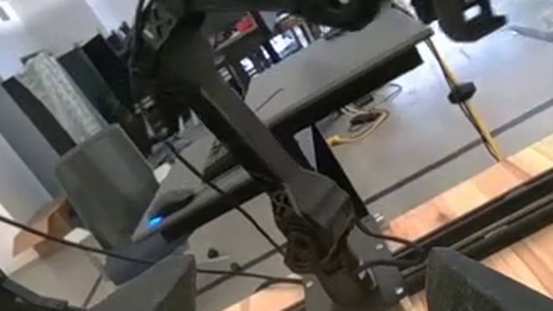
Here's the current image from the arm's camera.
please estimate depth for point x=208, y=159
Answer in a sentence. It's 1.35m away.
please estimate depth for point x=27, y=149
Answer in a sentence. It's 5.30m away.
please estimate depth for point x=90, y=4
Answer in a sentence. It's 5.20m away.
please estimate depth for point x=318, y=102
Answer in a sentence. It's 1.10m away.
please estimate depth for point x=12, y=173
Answer in a sentence. It's 5.19m away.
please estimate depth for point x=308, y=176
Answer in a sentence. It's 0.62m away.
Compute the depth of point x=247, y=144 in camera coordinates. Answer in a sentence. I'd estimate 0.59m.
How far apart are point x=90, y=4 and point x=27, y=149 in real space, point to point? Tell me briefly. Best guess: 1.53m.
